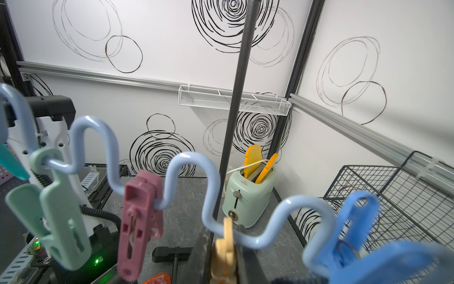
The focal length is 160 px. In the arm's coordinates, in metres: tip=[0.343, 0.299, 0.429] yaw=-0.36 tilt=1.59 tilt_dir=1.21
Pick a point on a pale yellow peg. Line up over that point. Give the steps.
Pale yellow peg: at (227, 236)
Where the gripper would land: (223, 231)
Offset right in the picture ≈ 0.000 m
Offset up in the picture ≈ -0.013 m
Picture right, in the arm's axes = (cos(yaw), sin(yaw)) = (cos(-0.36), sin(-0.36)) = (0.936, -0.352)
Picture up, in the arm's axes = (-sin(yaw), cos(yaw)) = (0.352, 0.936)
Move = offset right · picture right + offset up · picture up = 0.000 · (0.936, -0.352) + (-0.013) · (0.352, 0.936) = (-0.005, -0.012) m
Goal = tip + move = (0.343, 0.299) + (-0.005, -0.012) = (0.338, 0.287) m
Length of the move = √((-0.005)² + (-0.012)²) = 0.013 m
Lined up before the move (within 0.02 m)? 0.013 < 0.02, so yes
